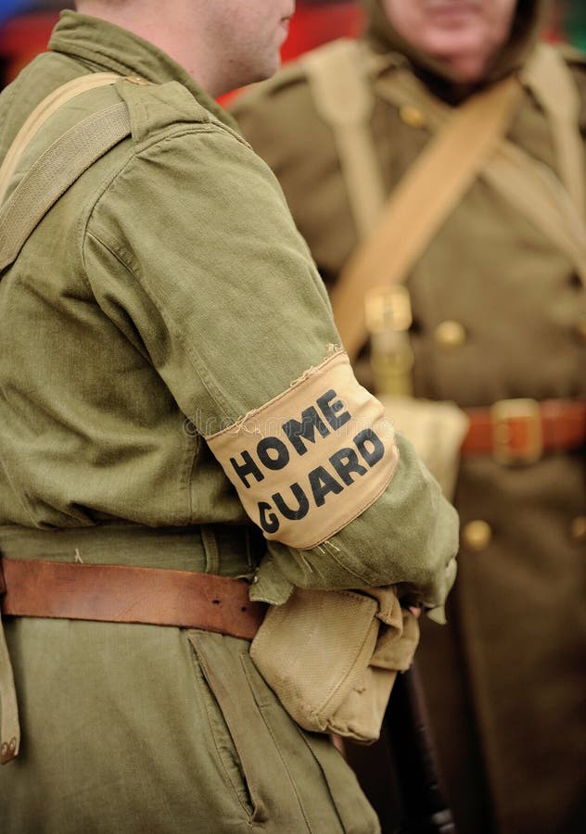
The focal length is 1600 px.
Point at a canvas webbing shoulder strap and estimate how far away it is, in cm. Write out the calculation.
Position in the image: (423, 204)
Edge pixels: (339, 332), (512, 79)
Size in pixels = sqrt((512 - 339)^2 + (332 - 79)^2) = 306 px
Physical size: about 33.1 cm
Distance from the camera = focal length * physical size / size in pixels = 1600 * 33.1 / 306 = 173.1 cm
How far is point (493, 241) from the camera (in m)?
1.733
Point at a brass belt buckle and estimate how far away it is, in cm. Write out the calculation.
Position in the image: (516, 431)
Edge pixels: (515, 399), (518, 462)
Size in pixels = sqrt((518 - 515)^2 + (462 - 399)^2) = 63 px
Physical size: about 6.8 cm
Distance from the camera = focal length * physical size / size in pixels = 1600 * 6.8 / 63 = 172.7 cm
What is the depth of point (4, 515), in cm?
111.5
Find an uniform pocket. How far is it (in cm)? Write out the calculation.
Position in the image: (222, 737)
Edge pixels: (189, 637), (250, 816)
Size in pixels = sqrt((250 - 189)^2 + (816 - 637)^2) = 189 px
Physical size: about 12.7 cm
Distance from the camera = focal length * physical size / size in pixels = 1600 * 12.7 / 189 = 107.5 cm
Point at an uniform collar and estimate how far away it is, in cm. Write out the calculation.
Position in the image: (123, 55)
Edge pixels: (57, 25), (233, 120)
Size in pixels = sqrt((233 - 57)^2 + (120 - 25)^2) = 200 px
Physical size: about 13.9 cm
Distance from the camera = focal length * physical size / size in pixels = 1600 * 13.9 / 200 = 111.2 cm
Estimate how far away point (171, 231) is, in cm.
100.6
